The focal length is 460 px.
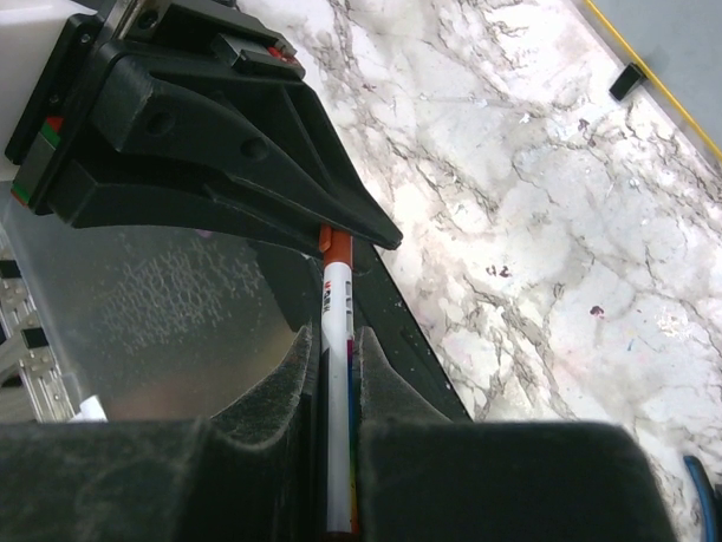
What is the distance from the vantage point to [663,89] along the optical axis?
0.334m

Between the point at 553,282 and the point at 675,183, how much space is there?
0.381 feet

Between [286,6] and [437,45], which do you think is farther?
[286,6]

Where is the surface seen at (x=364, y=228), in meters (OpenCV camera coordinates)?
(0.001, -0.017, 0.186)

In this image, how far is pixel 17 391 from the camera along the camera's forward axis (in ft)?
2.363

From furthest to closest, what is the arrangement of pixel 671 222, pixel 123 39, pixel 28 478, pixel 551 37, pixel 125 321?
pixel 125 321, pixel 551 37, pixel 671 222, pixel 123 39, pixel 28 478

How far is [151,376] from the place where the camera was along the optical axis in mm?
584

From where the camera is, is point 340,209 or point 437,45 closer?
point 340,209

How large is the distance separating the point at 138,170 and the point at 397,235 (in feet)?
0.343

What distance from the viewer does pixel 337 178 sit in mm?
198

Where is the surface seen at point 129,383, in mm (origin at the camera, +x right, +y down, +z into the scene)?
(-303, 147, 603)

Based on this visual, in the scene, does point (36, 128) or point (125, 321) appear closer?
point (36, 128)

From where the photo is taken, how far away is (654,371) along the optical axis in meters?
0.358

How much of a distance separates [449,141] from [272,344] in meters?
0.278

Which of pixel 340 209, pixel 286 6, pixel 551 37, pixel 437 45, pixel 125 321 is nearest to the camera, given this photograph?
pixel 340 209

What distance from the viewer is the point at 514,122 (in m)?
0.396

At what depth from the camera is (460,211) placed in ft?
1.372

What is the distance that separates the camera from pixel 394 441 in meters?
0.035

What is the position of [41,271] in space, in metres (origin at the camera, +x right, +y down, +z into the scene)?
(-0.469, 0.000, 0.675)

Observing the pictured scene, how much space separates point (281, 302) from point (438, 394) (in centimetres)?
18.9

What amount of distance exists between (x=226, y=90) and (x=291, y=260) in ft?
1.141

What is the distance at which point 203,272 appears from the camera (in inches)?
21.31

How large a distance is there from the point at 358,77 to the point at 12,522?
1.556 ft
